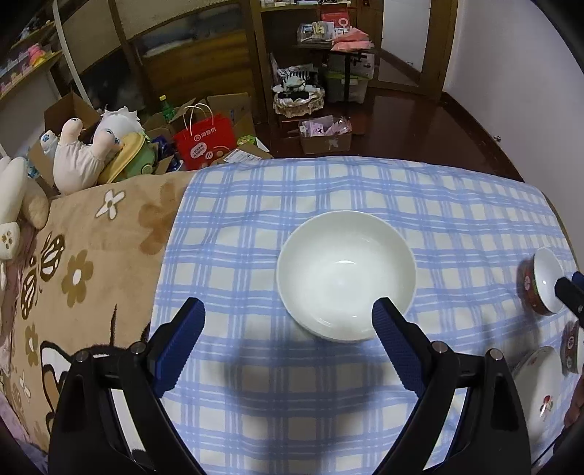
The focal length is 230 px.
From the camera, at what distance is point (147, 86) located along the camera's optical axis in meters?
0.895

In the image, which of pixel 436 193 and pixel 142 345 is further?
pixel 436 193

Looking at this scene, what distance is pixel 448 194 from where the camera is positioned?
0.298m

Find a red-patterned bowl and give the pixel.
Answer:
(544, 281)

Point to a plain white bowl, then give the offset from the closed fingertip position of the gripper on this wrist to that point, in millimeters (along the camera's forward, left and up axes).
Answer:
[346, 275], offset (123, -66, -9)

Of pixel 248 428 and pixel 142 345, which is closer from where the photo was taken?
pixel 142 345

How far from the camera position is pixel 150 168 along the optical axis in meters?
0.629

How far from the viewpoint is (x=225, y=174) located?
1.154 feet

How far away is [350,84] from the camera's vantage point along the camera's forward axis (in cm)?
112.8

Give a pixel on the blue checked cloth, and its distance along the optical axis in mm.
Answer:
(256, 219), 302 mm

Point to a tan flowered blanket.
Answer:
(91, 263)

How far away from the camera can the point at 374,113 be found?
1.239m

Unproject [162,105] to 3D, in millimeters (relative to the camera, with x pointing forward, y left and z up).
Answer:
(780, 578, 602)

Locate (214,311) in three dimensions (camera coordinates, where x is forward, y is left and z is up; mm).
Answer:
(238, 85, -84)

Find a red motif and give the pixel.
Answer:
[547, 400]

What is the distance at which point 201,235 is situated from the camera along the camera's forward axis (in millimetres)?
292

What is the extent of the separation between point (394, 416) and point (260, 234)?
0.276m

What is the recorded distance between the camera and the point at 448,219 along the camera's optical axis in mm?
278

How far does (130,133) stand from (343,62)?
3.827ft

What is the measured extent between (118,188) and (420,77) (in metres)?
2.137

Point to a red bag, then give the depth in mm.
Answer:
[204, 139], 767 mm

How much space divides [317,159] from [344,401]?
34.1 centimetres
